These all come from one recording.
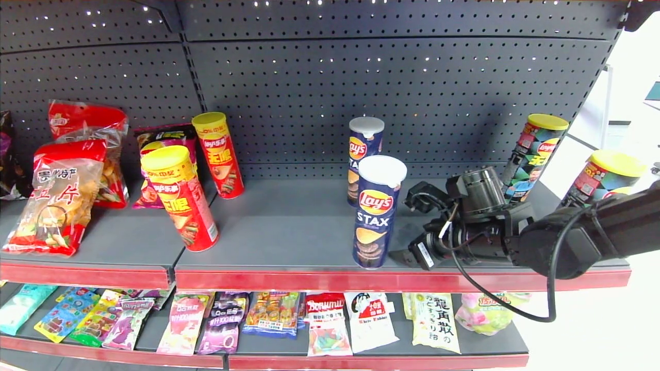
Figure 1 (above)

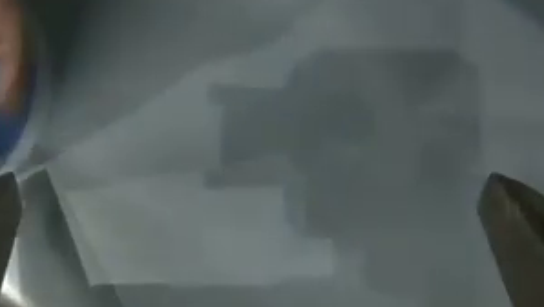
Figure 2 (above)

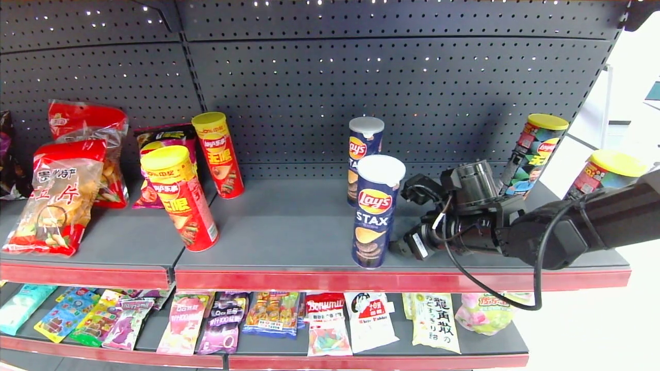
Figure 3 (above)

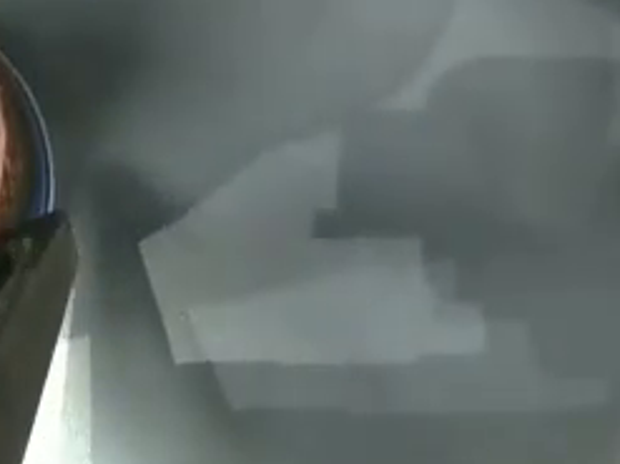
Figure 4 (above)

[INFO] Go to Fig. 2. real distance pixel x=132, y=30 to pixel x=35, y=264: 6.1 cm
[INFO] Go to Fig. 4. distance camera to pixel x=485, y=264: 15.5 cm
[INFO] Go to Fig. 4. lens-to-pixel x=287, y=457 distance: 14.4 cm
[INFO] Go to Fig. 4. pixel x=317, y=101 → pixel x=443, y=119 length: 2.4 cm
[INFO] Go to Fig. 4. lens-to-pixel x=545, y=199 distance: 16.0 cm
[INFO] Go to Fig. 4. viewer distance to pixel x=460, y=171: 15.8 cm
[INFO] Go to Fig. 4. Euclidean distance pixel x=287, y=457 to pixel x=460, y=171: 6.2 cm
